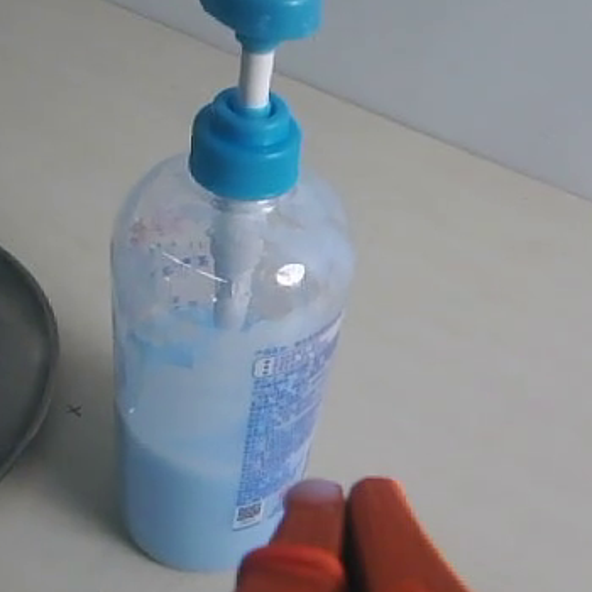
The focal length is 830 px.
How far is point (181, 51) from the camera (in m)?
0.701
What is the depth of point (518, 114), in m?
0.623
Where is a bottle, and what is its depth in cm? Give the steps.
Pixel: (230, 239)
Endpoints: (112, 254), (352, 254)
Apparent size = 352 - 112 = 240 px
Physical size ≈ 8.2 cm
Distance = focal length · physical size / apparent size = 830 · 8.2 / 240 = 28.4 cm
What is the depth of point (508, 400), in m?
0.480
